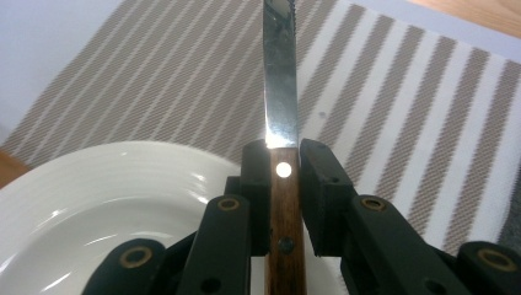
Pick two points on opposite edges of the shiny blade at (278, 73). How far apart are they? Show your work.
Physical span ≈ 1.1 cm
Edge pixels: (265, 74), (295, 73)
Span in pixels = sqrt((295 - 265)^2 + (74 - 73)^2) = 30 px
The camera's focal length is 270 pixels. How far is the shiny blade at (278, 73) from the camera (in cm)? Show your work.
Distance = focal length * physical span / span in pixels = 270 * 1.1 / 30 = 9.9 cm
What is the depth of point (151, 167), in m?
0.137
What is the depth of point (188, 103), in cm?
18.4
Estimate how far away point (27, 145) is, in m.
0.179
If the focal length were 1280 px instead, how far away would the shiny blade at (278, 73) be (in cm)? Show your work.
Distance = focal length * physical span / span in pixels = 1280 * 1.1 / 30 = 46.9 cm
